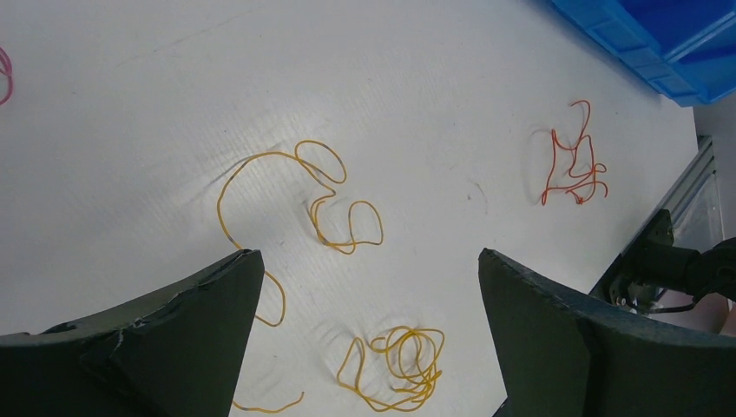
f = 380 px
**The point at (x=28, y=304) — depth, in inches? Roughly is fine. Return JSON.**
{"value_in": 8}

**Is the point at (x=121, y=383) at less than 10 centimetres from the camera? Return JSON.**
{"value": true}

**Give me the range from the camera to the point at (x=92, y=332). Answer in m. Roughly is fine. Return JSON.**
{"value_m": 0.07}

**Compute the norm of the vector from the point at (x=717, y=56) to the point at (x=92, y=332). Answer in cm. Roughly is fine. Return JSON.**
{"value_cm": 71}

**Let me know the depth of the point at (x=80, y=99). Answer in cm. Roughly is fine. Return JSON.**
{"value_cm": 21}

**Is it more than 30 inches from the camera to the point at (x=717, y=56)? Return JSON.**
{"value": false}

